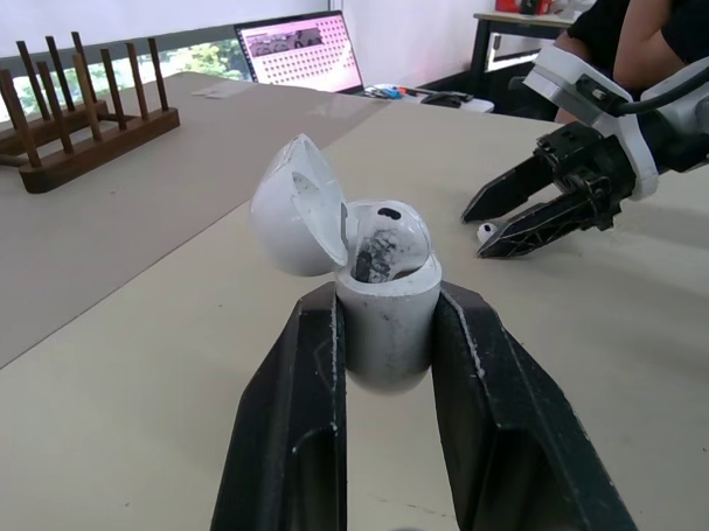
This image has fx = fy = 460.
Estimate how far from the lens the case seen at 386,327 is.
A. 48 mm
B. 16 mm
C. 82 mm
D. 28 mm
C.
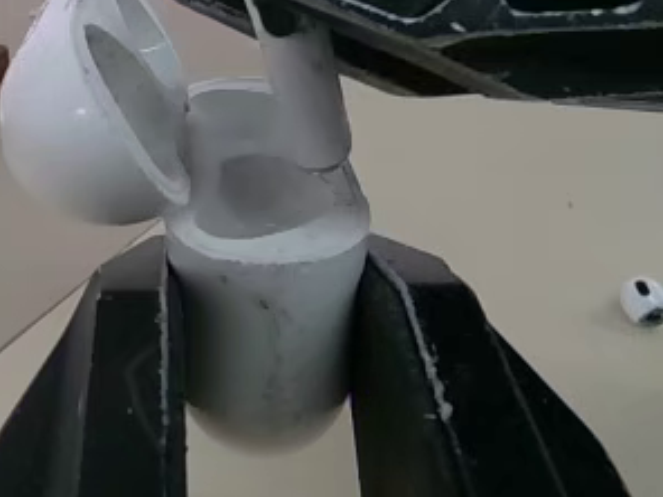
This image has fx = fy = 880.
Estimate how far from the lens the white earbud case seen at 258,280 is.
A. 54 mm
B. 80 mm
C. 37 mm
B.
